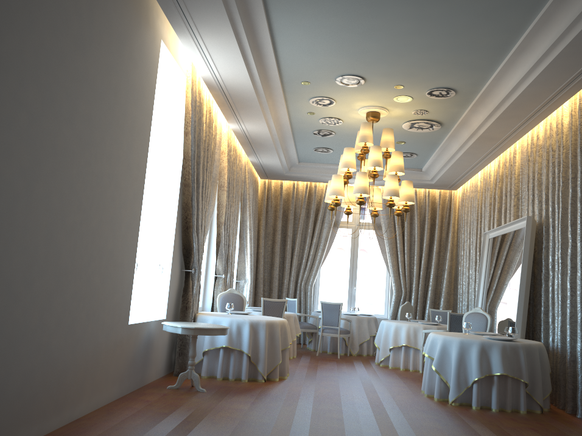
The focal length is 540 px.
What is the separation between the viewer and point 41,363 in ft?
13.4

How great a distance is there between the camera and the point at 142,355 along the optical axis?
251 inches

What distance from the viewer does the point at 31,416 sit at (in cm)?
400

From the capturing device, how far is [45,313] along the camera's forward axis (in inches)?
162

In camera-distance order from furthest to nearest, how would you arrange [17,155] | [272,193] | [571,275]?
1. [272,193]
2. [571,275]
3. [17,155]

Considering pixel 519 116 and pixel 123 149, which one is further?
pixel 519 116

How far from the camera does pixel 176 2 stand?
544 cm

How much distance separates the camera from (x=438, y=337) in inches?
285

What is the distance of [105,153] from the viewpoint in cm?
496

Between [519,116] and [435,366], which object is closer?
[435,366]

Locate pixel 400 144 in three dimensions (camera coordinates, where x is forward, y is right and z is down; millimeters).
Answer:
(10785, 2182, -1472)

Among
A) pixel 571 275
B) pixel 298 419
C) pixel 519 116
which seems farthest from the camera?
pixel 519 116

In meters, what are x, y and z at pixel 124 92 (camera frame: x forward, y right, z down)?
(5.32, -1.65, -1.25)

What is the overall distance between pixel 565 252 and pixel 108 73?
20.3ft

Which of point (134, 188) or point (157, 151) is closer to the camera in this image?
point (134, 188)

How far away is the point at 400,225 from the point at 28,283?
422 inches

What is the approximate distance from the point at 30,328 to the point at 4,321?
0.34m

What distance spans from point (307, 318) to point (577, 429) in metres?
7.75

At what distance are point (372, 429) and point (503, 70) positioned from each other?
472 centimetres

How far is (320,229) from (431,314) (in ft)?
11.2

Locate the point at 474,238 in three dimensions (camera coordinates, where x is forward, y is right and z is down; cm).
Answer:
(1196, 405, 46)

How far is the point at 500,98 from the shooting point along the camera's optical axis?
764cm

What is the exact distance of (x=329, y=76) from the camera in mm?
7691
